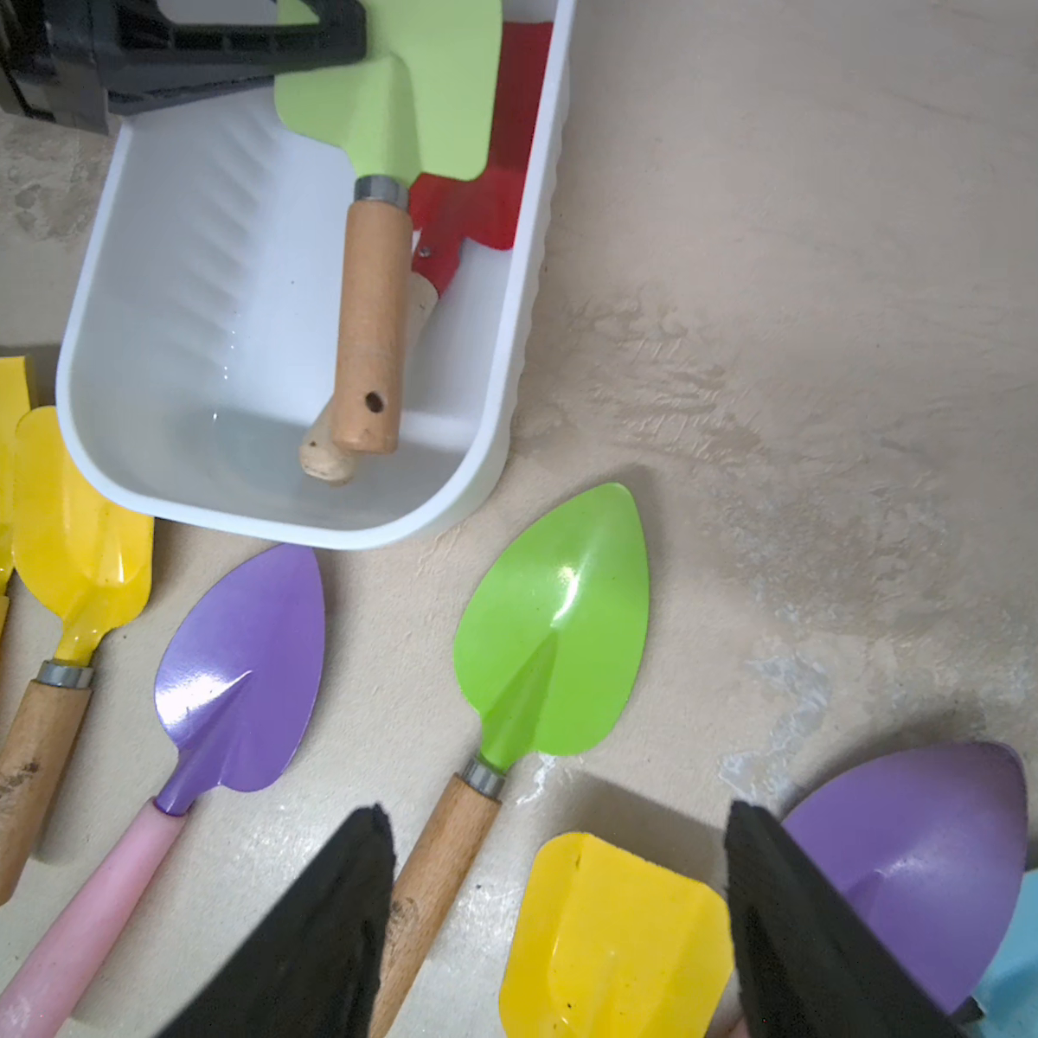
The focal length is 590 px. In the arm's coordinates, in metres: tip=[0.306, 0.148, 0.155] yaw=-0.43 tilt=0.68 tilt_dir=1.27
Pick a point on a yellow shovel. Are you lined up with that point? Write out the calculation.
Yellow shovel: pixel (616, 933)
Where the gripper would land, going straight down: (594, 732)
Error right in the picture ≈ 0.008 m
Error up in the picture ≈ -0.065 m
Picture right, in the arm's axes = (cos(yaw), sin(yaw)) = (cos(-0.43), sin(-0.43)) = (0.909, -0.417)
Picture up, in the arm's axes = (-sin(yaw), cos(yaw)) = (0.417, 0.909)
Move = error right * picture right + error up * picture up = 0.008 * (0.909, -0.417) + (-0.065) * (0.417, 0.909) = (-0.020, -0.062) m
Goal = tip + move = (0.306, 0.148) + (-0.020, -0.062) = (0.286, 0.086) m
Length of the move = sqrt((-0.020)^2 + (-0.062)^2) = 0.065 m
Lined up (within 0.02 m)? 0.065 >= 0.02, so no
